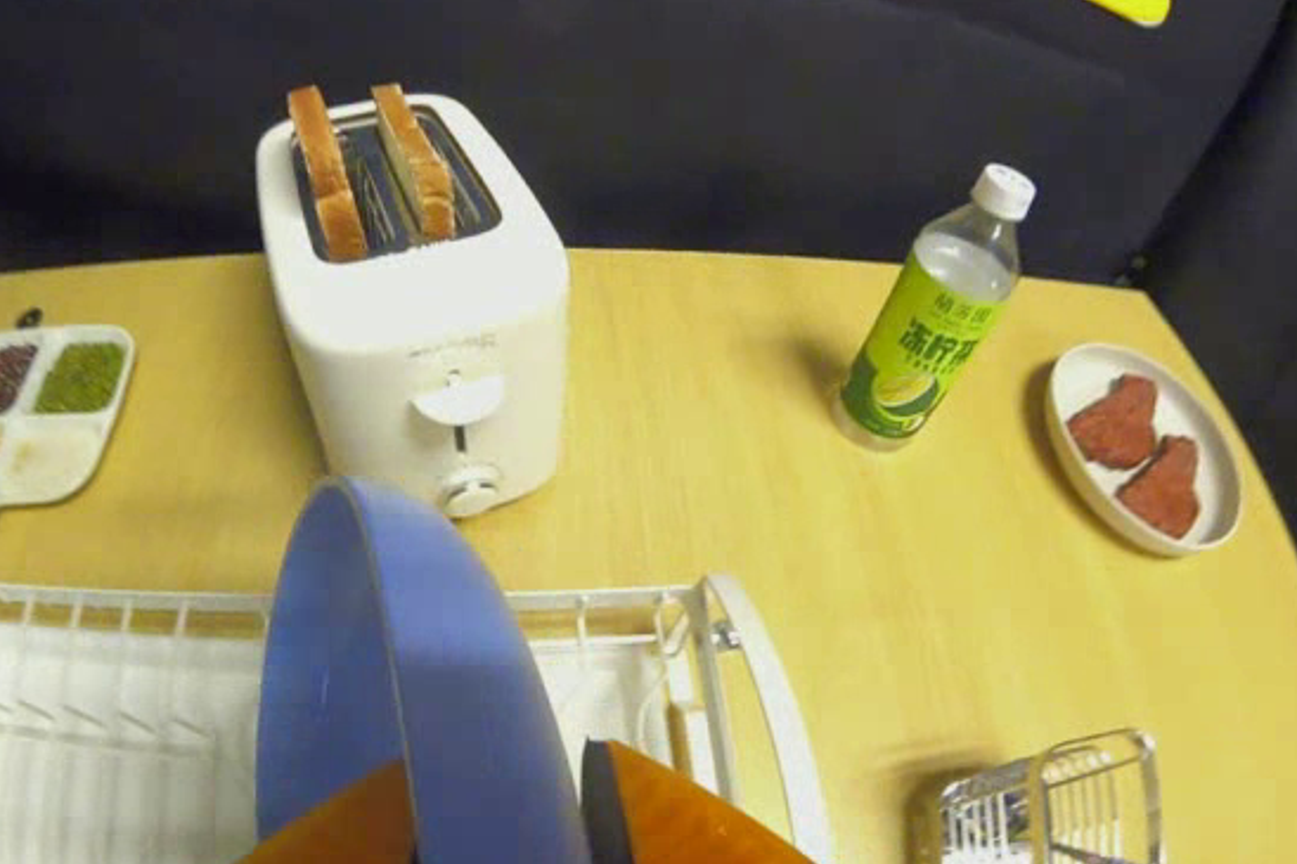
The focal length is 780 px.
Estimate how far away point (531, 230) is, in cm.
32.8
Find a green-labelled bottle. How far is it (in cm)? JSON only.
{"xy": [933, 320], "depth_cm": 37.2}
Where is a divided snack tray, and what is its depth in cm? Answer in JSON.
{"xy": [22, 415], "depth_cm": 43.4}
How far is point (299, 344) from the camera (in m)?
0.298
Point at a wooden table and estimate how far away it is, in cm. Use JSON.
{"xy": [732, 514], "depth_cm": 42.8}
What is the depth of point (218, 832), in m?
0.296
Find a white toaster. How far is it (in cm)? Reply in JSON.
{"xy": [417, 313], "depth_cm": 29.6}
